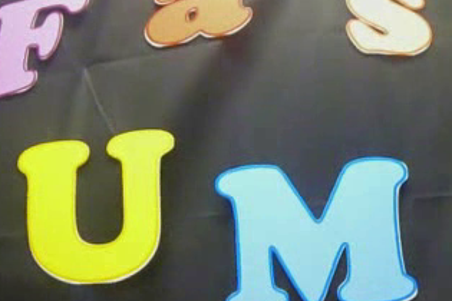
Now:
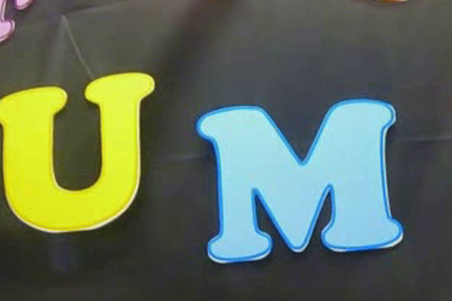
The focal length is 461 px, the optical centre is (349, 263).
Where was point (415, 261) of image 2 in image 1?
out of view
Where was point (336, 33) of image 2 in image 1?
[348, 90]
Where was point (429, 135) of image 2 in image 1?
[441, 191]
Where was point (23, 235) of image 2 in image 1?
[46, 285]
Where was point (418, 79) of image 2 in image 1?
[429, 135]
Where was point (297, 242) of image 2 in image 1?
[314, 299]
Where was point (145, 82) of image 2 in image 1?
[165, 139]
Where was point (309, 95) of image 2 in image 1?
[323, 152]
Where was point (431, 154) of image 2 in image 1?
[443, 209]
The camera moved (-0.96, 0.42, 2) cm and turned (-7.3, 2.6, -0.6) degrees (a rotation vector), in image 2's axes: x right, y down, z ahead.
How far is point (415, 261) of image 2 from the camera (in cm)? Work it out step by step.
Match in image 1: out of view, so can't triangulate
Depth by eye ~ 81.9 cm
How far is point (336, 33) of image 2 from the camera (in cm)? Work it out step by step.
Match in image 1: (348, 90)
Lens distortion: too large to triangulate
Depth by eye ~ 76.5 cm
